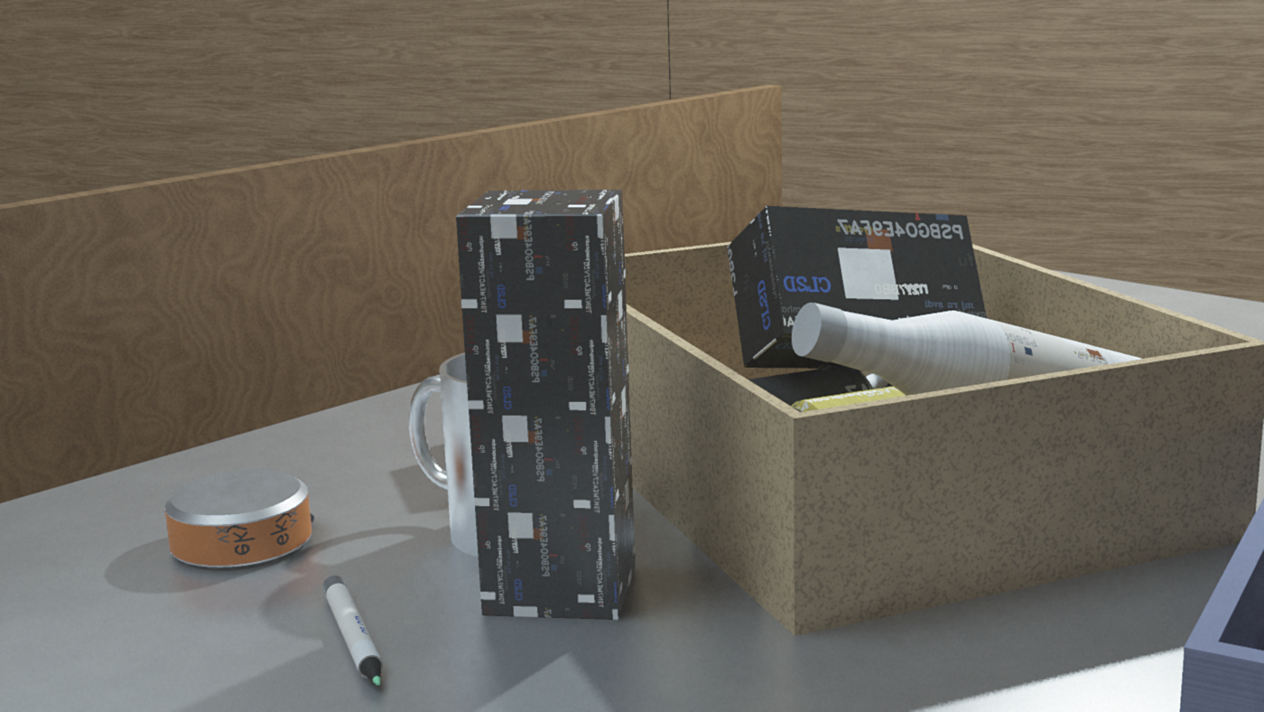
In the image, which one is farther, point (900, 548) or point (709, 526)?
point (709, 526)

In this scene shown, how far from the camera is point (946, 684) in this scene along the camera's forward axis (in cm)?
75.4

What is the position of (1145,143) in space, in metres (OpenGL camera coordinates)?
(1.084, 0.449, -3.264)

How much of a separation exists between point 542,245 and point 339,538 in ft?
0.92

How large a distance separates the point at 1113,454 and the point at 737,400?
21.2cm

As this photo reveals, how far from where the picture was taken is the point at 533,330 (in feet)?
2.60

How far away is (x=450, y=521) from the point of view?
3.086 feet

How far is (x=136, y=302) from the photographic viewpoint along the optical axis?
4.146ft

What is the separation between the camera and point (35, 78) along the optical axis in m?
4.44

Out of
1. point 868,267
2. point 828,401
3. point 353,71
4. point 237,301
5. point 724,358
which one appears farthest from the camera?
point 353,71

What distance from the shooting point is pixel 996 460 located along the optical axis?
0.83m

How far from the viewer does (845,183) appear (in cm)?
355.3

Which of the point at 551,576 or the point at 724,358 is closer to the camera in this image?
the point at 551,576

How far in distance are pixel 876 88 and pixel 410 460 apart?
8.423 ft

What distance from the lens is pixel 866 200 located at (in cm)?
354.3

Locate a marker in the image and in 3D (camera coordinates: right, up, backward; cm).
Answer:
[353, 629], at (-14.5, -14.2, -80.6)

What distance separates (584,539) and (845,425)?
0.499ft

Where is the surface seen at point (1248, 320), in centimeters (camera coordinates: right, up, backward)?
(54.6, 3.2, -136.9)
